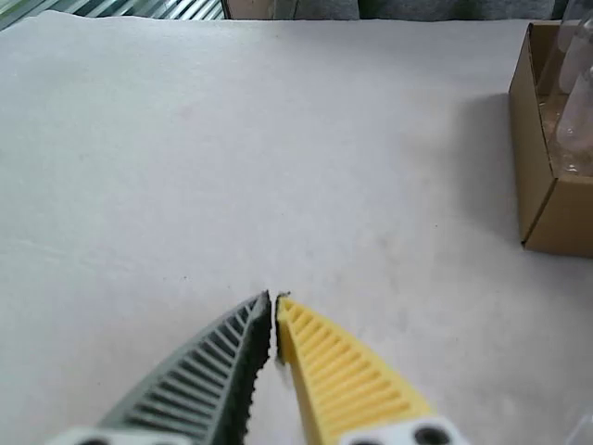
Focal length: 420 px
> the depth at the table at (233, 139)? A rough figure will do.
around 36 cm
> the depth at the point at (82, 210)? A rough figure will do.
around 33 cm
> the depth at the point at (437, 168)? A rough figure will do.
around 31 cm
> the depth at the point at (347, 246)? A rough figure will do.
around 28 cm
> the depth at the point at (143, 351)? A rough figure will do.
around 25 cm
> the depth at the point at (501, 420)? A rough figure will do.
around 20 cm
